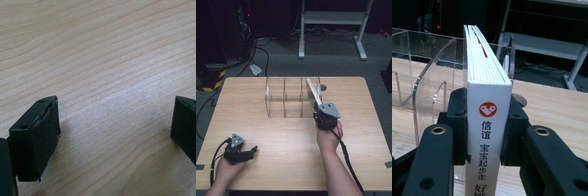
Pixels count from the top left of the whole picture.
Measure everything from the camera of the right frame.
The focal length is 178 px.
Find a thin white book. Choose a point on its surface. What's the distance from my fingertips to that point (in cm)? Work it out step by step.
Where the fingertips would meet: at (479, 108), depth ≈ 11.2 cm
Thin white book: at (488, 101), depth ≈ 7.0 cm
Forward = object depth - fingertip depth = 7.0 - 11.2 = -4.2 cm
Right of the fingertips ≈ 0.0 cm
Down from the fingertips ≈ -0.5 cm
Distance = sqrt(forward^2 + right^2 + down^2) = sqrt((-4.2)^2 + 0.0^2 + (-0.5)^2) = 4.2 cm
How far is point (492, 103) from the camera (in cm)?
7.0
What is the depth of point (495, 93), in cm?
6.9
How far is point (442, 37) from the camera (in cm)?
26.6
